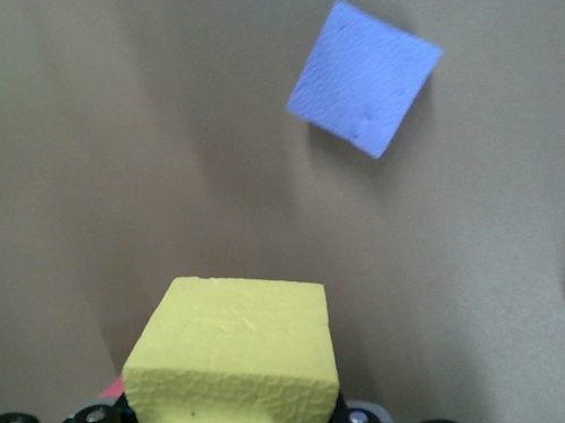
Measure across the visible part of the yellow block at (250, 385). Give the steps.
Real size ~ 5.7 cm
Endpoints: (125, 385), (338, 385)
Apparent size = 338 - 125 = 213 px
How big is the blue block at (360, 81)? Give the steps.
Real size ~ 5.9 cm
Endpoints: (335, 134), (389, 25)
Apparent size = sqrt((389 - 335)**2 + (134 - 25)**2) = 122 px
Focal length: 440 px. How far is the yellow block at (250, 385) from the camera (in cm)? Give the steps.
Depth = focal length * real size / apparent size = 440 * 5.7 / 213 = 11.8 cm
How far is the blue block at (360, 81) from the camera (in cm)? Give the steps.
Depth = focal length * real size / apparent size = 440 * 5.9 / 122 = 21.3 cm
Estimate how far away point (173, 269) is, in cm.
36.1
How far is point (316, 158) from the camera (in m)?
0.30
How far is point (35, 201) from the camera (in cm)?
38.7
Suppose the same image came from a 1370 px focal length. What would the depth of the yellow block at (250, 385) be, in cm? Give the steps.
Depth = focal length * real size / apparent size = 1370 * 5.7 / 213 = 36.7 cm
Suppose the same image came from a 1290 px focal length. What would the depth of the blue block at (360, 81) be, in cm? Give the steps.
Depth = focal length * real size / apparent size = 1290 * 5.9 / 122 = 62.4 cm
